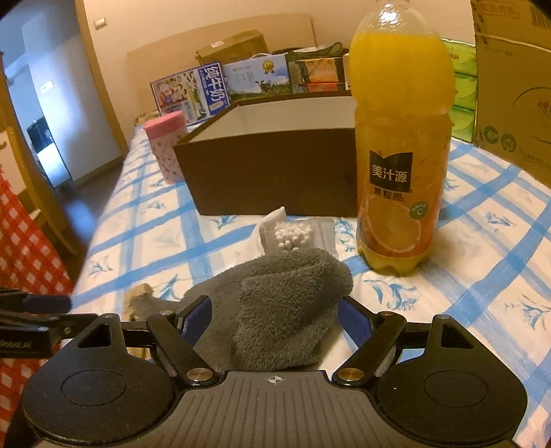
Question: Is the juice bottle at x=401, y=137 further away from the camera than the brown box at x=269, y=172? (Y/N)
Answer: N

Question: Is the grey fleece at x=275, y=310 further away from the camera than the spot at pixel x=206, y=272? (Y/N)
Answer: N

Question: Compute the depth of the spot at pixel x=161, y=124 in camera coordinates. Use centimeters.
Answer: roughly 41.9 centimeters

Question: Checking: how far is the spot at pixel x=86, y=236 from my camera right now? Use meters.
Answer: roughly 1.540 meters

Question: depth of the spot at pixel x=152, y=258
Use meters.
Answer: roughly 0.324 meters

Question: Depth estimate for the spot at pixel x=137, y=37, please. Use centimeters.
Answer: roughly 110.5 centimeters

